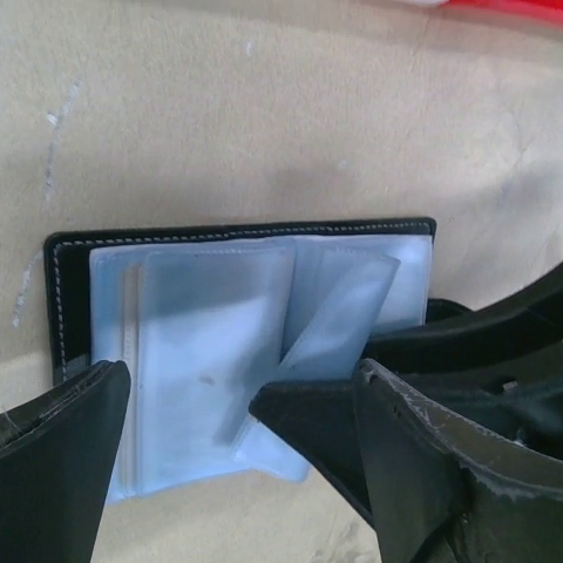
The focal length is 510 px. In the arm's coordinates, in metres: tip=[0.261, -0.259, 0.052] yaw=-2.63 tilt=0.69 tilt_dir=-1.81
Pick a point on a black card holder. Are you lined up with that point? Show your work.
Black card holder: pixel (68, 246)
Where the gripper would land, going straight down: (198, 333)
Offset right in the picture ~ -0.038 m
Offset up in the picture ~ 0.034 m
Picture right, in the arm's axes = (cos(yaw), sin(yaw)) = (cos(-2.63), sin(-2.63)) = (-0.872, -0.490)
Picture up, in the arm's axes = (-sin(yaw), cos(yaw)) = (0.490, -0.872)
Move = offset right * picture right + offset up * picture up = -0.038 * (-0.872, -0.490) + 0.034 * (0.490, -0.872) = (0.050, -0.011) m
New position = tip + move = (0.261, -0.259) + (0.050, -0.011) = (0.311, -0.270) m
Distance to move = sqrt(0.050**2 + (-0.011)**2) = 0.051 m
Lined up (within 0.02 m)? 0.051 >= 0.02, so no
